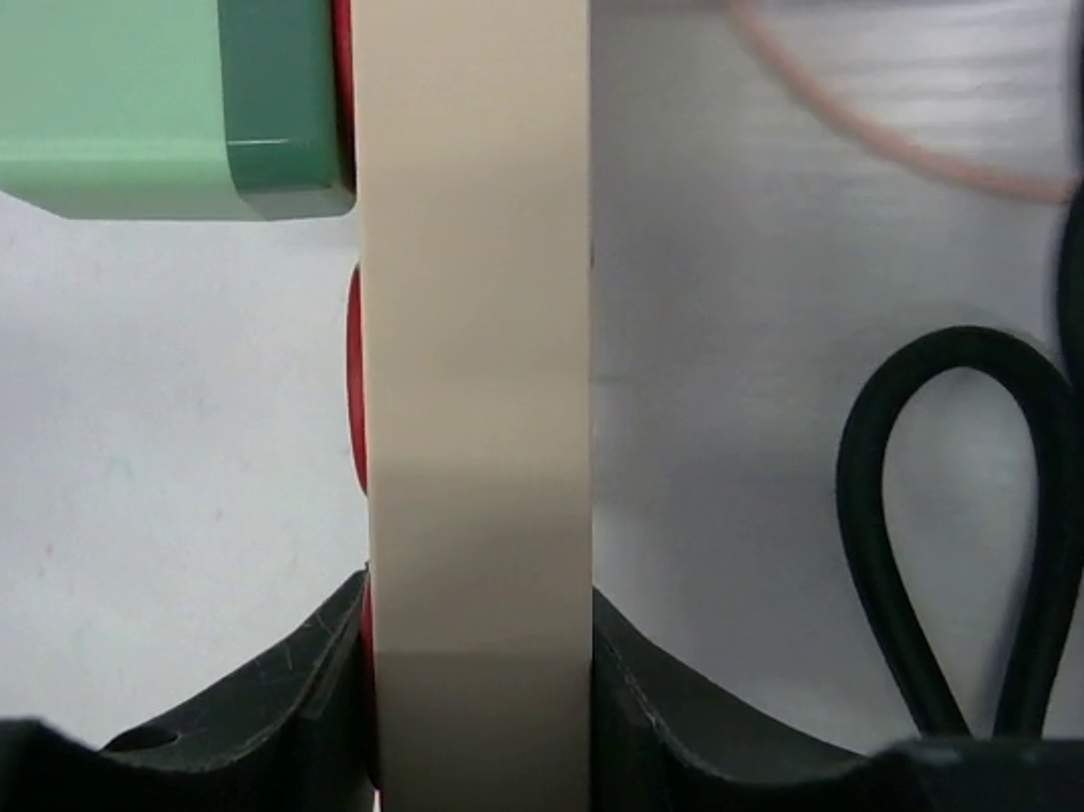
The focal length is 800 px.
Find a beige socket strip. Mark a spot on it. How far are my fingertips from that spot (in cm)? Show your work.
Where the fingertips would meet: at (474, 591), depth ≈ 14.9 cm
Beige socket strip: at (472, 85), depth ≈ 8.9 cm
Forward = object depth − fingertip depth = 8.9 − 14.9 = -6.0 cm
Right of the fingertips ≈ 0.0 cm
Down from the fingertips ≈ -6.4 cm
Distance = √(forward² + right² + down²) = √((-6.0)² + 0.0² + (-6.4)²) = 8.8 cm
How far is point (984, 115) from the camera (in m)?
0.117
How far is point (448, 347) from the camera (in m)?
0.094
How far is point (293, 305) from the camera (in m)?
0.197
